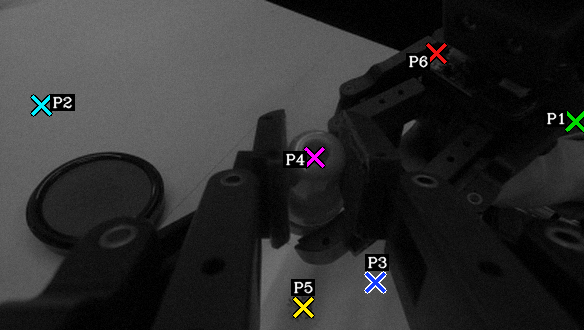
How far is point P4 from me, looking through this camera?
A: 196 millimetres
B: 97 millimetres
B

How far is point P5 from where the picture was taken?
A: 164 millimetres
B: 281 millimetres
A

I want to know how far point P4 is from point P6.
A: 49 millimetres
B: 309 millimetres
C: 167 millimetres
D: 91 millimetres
D

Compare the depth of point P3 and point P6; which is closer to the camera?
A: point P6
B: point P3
A

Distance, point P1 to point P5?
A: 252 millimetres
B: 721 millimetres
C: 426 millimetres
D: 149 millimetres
D

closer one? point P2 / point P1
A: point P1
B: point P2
A

